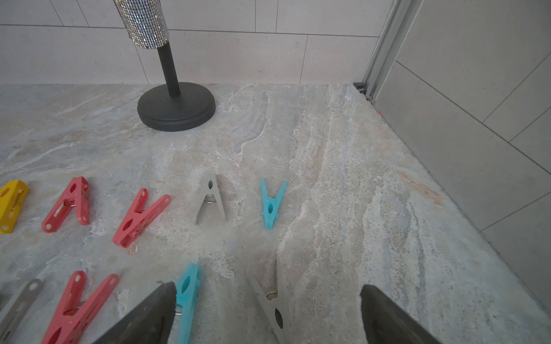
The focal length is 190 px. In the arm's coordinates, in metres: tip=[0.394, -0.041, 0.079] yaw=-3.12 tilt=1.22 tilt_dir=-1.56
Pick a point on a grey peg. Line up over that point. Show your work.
Grey peg: pixel (274, 301)
Spot straight below the gripper: (265, 318)
Offset right in the picture ≈ 0.006 m
Offset up in the picture ≈ 0.010 m
Picture right, in the arm's axes = (cos(yaw), sin(yaw)) = (cos(-3.12), sin(-3.12)) = (-1.000, -0.022)
Picture up, in the arm's axes = (-sin(yaw), cos(yaw)) = (0.022, -1.000)
Move = offset right × picture right + offset up × picture up = 0.006 × (-1.000, -0.022) + 0.010 × (0.022, -1.000) = (-0.006, -0.010) m
Goal = tip + move = (0.394, -0.041) + (-0.006, -0.010) = (0.388, -0.051) m
Distance to move = √((-0.006)² + (-0.010)²) = 0.012 m
Lined up before moving (within 0.02 m)? 0.012 < 0.02, so yes
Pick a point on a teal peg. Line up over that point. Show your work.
Teal peg: pixel (187, 293)
Spot straight below the gripper: (265, 318)
Offset right in the picture ≈ -0.057 m
Offset up in the picture ≈ 0.012 m
Picture right, in the arm's axes = (cos(yaw), sin(yaw)) = (cos(-3.12), sin(-3.12)) = (-1.000, -0.022)
Picture up, in the arm's axes = (-sin(yaw), cos(yaw)) = (0.022, -1.000)
Move = offset right × picture right + offset up × picture up = -0.057 × (-1.000, -0.022) + 0.012 × (0.022, -1.000) = (0.057, -0.011) m
Goal = tip + move = (0.394, -0.041) + (0.057, -0.011) = (0.451, -0.052) m
Distance to move = √(0.057² + (-0.011)²) = 0.058 m
Lined up before moving (within 0.02 m)? 0.058 ≥ 0.02, so no
